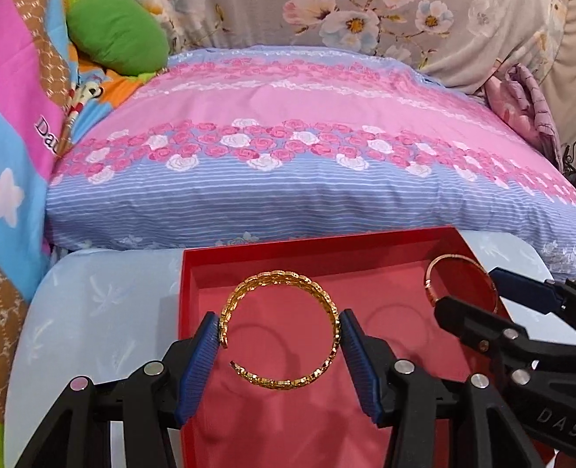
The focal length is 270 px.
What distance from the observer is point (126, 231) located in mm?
261

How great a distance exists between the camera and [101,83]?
0.40 metres

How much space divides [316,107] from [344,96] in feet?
0.38

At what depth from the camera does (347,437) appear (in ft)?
0.46

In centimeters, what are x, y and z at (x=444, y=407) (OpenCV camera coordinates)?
(4.7, 5.0, 5.7)

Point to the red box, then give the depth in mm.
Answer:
(189,311), 169 mm

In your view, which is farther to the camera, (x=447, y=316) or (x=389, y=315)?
(x=389, y=315)

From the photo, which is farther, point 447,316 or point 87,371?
point 87,371

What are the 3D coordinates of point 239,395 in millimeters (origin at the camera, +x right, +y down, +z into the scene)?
(-32, 108, 156)

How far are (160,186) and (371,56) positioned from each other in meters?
0.95

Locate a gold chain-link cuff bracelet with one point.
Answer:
(273,280)

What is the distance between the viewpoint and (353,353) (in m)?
0.09

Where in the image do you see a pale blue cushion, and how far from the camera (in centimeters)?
(101, 320), 18.1 centimeters

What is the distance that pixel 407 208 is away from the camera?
294mm

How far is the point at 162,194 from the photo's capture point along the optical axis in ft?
0.83

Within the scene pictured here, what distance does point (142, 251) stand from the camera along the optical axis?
0.24 meters

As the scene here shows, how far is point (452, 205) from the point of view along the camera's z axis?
0.30 metres

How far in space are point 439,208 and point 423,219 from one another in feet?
0.09

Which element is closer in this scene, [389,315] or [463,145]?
[389,315]

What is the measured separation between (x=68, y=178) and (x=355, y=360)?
1.190ft

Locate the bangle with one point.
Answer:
[452, 263]

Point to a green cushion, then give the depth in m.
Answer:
[119, 37], 0.416 m
